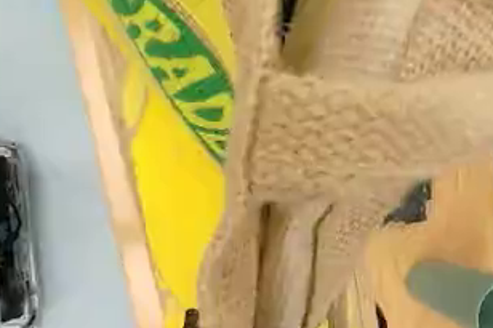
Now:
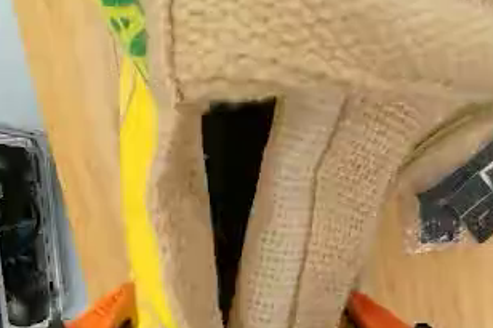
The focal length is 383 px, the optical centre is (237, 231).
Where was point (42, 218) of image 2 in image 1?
[20, 221]
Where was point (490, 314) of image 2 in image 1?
[386, 273]
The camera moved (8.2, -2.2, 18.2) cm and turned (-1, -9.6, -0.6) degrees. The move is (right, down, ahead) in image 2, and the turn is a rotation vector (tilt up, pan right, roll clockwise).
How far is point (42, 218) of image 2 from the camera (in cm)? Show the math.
In image 1: (20, 221)
Lens distortion: small
Without the rotation = (20, 221) rotated by (1, 9.6, 0.6) degrees = (98, 214)
Parallax in x = 98 − 42 = 56 px
Pixels from centre = 98 − 237 = -139 px
Depth = (focal length × move right − pixels from centre × move ahead) / parallax = (383 × 8.2 − (-139) × 18.2) / 56 = (3140.6 − (-2529.8)) / 56 = 5670.4 / 56 = 101.3 cm
